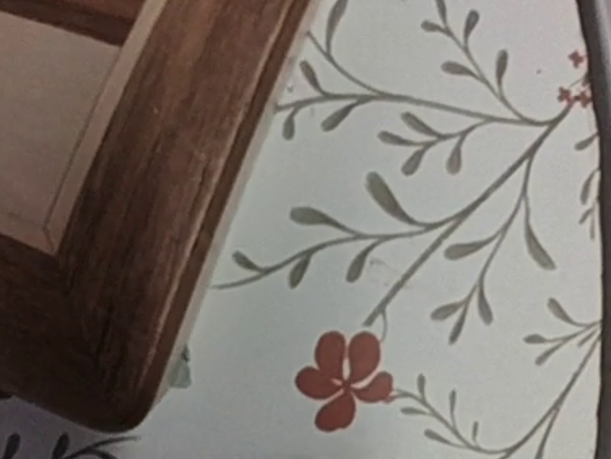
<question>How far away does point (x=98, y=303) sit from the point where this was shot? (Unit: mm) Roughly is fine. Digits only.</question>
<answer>96</answer>
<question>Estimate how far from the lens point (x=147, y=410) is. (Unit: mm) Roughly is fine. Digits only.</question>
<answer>97</answer>
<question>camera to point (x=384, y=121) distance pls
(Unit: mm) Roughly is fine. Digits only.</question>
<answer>108</answer>
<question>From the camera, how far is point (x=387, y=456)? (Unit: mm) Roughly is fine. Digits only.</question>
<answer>101</answer>
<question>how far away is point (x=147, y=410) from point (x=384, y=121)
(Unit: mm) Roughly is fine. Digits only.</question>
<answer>72</answer>
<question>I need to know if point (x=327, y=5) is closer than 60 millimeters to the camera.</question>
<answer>no</answer>
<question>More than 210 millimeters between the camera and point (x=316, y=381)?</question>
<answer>no</answer>
